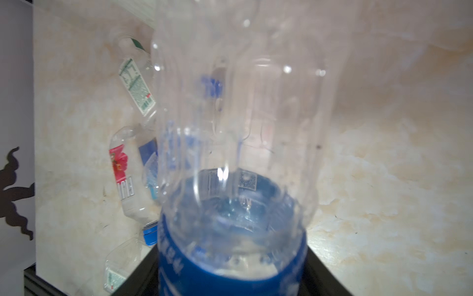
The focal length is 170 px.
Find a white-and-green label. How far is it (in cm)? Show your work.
Pixel: (130, 75)
Edges: (123, 62), (149, 111)
Apparent span = sqrt((149 - 123)^2 + (111 - 62)^2) = 55 px
Physical span ≈ 7.7 cm
Distance = focal length * physical span / apparent span = 170 * 7.7 / 55 = 23.8 cm
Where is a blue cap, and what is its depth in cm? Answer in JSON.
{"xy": [150, 230], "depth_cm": 23.6}
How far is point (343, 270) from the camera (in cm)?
18.3
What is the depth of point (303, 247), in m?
0.07
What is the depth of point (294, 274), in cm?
6.3
